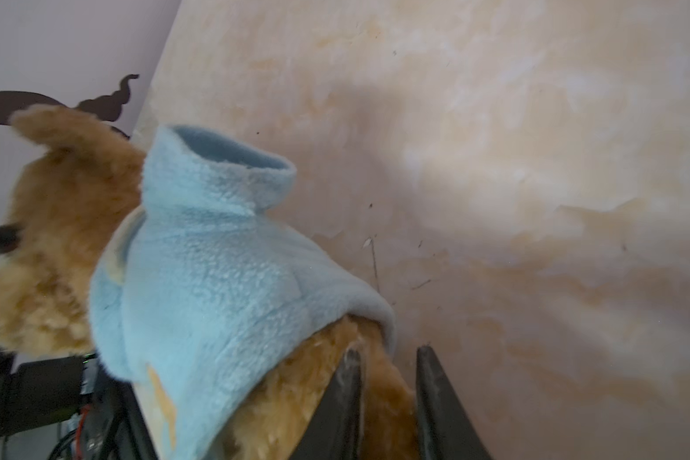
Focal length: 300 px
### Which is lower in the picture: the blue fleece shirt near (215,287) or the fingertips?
the fingertips

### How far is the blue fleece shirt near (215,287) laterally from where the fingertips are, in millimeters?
52 mm left

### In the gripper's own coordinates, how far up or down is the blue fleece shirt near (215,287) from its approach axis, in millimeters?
21 mm up

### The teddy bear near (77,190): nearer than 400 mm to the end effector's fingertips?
yes

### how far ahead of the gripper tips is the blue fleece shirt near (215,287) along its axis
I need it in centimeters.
0.9 cm

